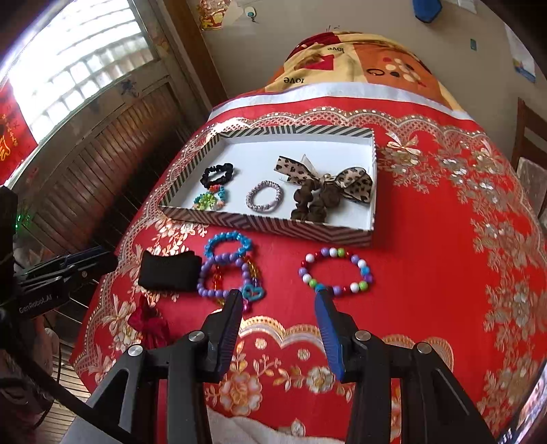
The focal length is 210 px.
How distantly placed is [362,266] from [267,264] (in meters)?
0.11

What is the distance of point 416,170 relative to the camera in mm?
273

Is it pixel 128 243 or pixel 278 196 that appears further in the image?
pixel 128 243

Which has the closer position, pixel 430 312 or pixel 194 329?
pixel 430 312

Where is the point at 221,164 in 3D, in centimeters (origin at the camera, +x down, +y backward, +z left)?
(-15.7, -39.5, 11.0)

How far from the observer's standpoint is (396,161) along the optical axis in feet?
0.96

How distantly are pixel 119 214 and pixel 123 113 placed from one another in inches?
11.48

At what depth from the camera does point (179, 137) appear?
0.62 metres

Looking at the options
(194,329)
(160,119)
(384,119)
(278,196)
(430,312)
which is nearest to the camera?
(430,312)

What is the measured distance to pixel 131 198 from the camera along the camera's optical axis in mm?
487

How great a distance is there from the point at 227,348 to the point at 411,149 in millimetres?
413

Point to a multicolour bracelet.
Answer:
[363,264]

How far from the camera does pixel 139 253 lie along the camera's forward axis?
32.0 cm

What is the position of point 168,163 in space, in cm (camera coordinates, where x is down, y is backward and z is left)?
(-26.3, -60.2, 35.4)

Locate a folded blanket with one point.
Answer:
(342, 61)

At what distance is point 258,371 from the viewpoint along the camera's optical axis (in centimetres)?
18.1

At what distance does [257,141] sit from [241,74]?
1.733 feet

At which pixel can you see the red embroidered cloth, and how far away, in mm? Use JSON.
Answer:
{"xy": [444, 239], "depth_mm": 202}

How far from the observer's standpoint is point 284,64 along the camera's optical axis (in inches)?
19.59

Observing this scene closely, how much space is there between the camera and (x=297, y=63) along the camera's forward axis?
44.9 cm
